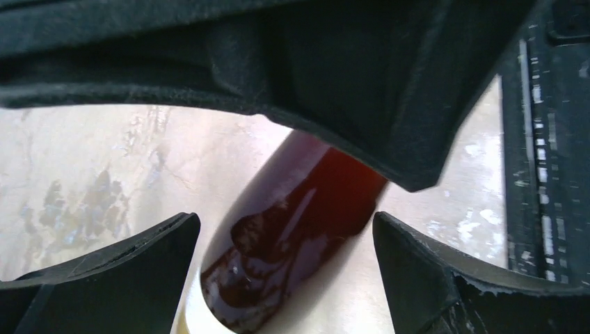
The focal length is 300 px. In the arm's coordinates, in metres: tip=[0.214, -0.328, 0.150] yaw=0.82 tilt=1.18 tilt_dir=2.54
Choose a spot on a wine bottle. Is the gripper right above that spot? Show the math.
Wine bottle: at (302, 209)
Going straight down, the gripper lands at: (339, 242)
Offset right in the image: about 0.020 m, ignoring height (the point only appears left of the landing spot because of the viewpoint)
Offset up in the image: about -0.001 m
Image right, in the arm's axes = (cos(yaw), sin(yaw)) = (cos(0.82), sin(0.82)) = (0.682, 0.731)
Image up, in the arm's axes = (-sin(yaw), cos(yaw)) = (-0.731, 0.682)
Move = offset right * image right + offset up * image up = 0.020 * (0.682, 0.731) + (-0.001) * (-0.731, 0.682) = (0.014, 0.014) m
Goal = tip + move = (0.214, -0.328) + (0.014, 0.014) = (0.228, -0.314) m
Distance to move = sqrt(0.014^2 + 0.014^2) = 0.01980 m
Lined up (within 0.02 m)? 0.01980 < 0.02, so yes
